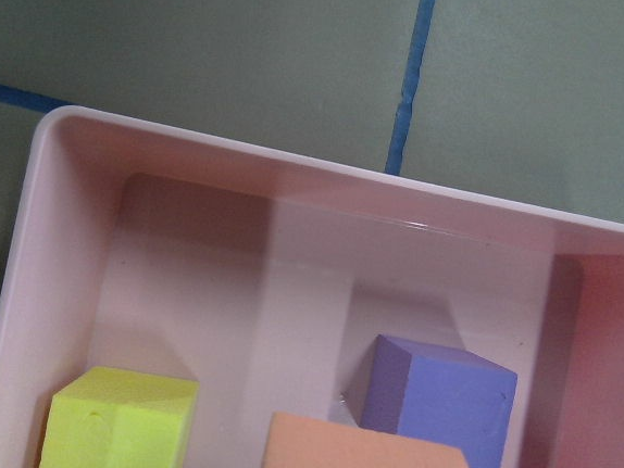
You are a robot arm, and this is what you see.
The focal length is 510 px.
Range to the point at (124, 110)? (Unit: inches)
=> 12.0
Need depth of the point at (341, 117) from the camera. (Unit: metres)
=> 0.322
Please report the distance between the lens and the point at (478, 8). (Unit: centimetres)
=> 33.7
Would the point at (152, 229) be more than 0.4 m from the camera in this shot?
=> Nope.
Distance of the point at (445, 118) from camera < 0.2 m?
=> Nope.
